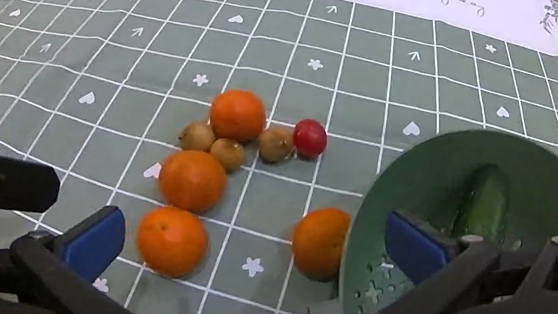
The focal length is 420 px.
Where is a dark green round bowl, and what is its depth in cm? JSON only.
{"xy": [549, 198], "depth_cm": 22.9}
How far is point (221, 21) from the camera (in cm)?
43.2
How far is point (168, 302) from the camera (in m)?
0.25
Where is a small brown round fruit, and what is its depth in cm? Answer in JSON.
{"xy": [227, 150], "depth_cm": 30.1}
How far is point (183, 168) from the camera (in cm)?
26.8
